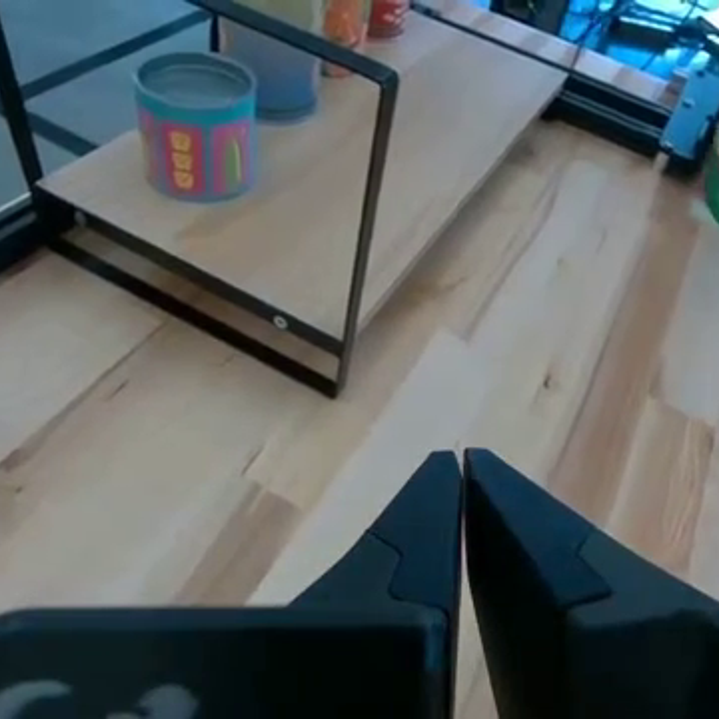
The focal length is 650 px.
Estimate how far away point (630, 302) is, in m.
0.455
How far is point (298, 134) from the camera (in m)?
0.432
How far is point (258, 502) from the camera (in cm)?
30.5
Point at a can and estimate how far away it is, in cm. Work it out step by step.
Location: (196, 88)
Endpoints: (195, 52), (195, 200)
Size in pixels = 200 - 52 = 148 px
Actual size ~ 8.3 cm
Distance from the camera = focal length * actual size / size in pixels = 650 * 8.3 / 148 = 36.5 cm
